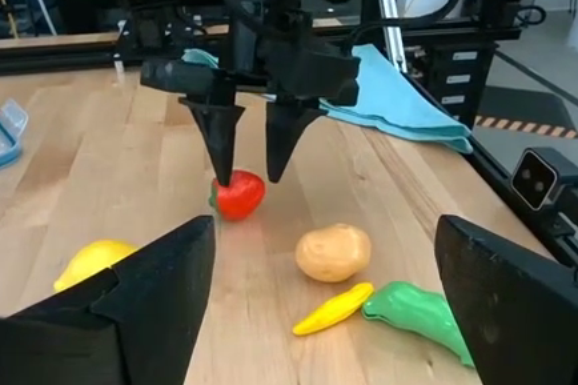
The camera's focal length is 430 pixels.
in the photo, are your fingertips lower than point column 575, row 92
Yes.
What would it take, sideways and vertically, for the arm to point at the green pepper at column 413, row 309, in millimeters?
Right: 73mm and down: 132mm.
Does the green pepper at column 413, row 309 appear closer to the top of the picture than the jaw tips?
No.
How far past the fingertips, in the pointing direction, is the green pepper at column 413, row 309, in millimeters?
138mm.
